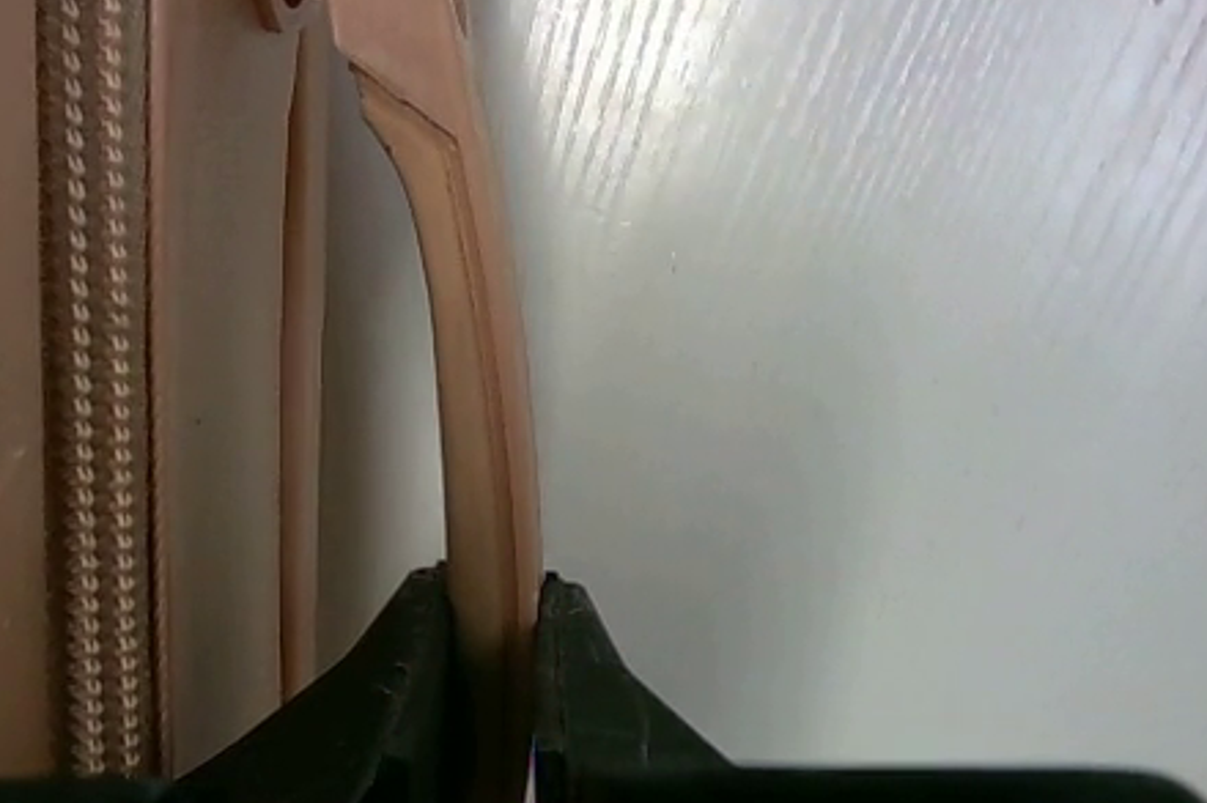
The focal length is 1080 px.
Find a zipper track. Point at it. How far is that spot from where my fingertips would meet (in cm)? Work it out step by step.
Where the fingertips would meet: at (504, 606), depth ≈ 14.9 cm
Zipper track: at (91, 308), depth ≈ 11.2 cm
Forward = object depth - fingertip depth = 11.2 - 14.9 = -3.7 cm
Right of the fingertips ≈ -4.2 cm
Down from the fingertips ≈ -3.6 cm
Distance = √(forward² + right² + down²) = √((-3.7)² + (-4.2)² + (-3.6)²) = 6.7 cm
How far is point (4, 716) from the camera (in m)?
0.11
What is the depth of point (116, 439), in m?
0.12
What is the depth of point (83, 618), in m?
0.12
